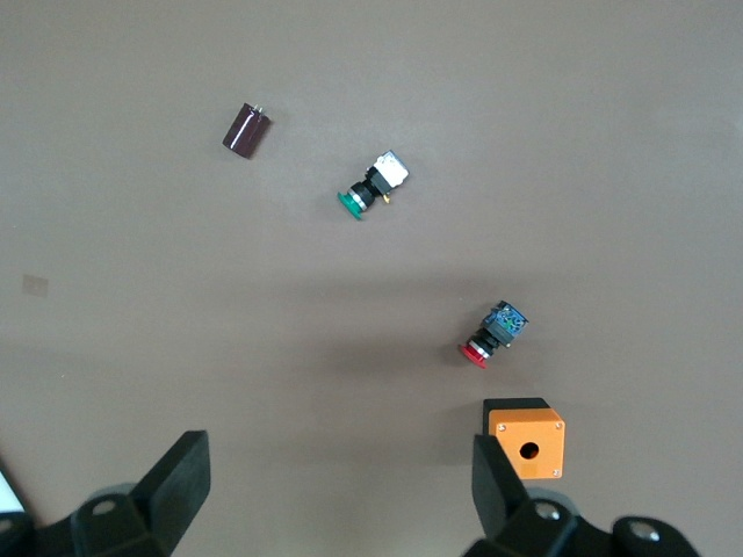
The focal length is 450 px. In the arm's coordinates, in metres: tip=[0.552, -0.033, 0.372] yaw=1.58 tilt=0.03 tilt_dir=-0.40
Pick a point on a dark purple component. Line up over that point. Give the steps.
Dark purple component: pixel (251, 122)
Going straight down, the gripper lands at: (365, 286)
Gap right in the picture ≈ -0.118 m
Gap up in the picture ≈ 0.185 m
Picture right, in the arm's axes = (cos(yaw), sin(yaw)) = (cos(1.58), sin(1.58)) = (-0.009, 1.000)
Picture up, in the arm's axes = (-sin(yaw), cos(yaw)) = (-1.000, -0.009)
Move = gap right × picture right + gap up × picture up = -0.118 × (-0.009, 1.000) + 0.185 × (-1.000, -0.009) = (-0.184, -0.120) m
Goal = tip + move = (0.552, -0.033) + (-0.184, -0.120) = (0.368, -0.153) m
Distance to move = √((-0.184)² + (-0.120)²) = 0.220 m
Already lined up (within 0.02 m)? 0.220 ≥ 0.02, so no
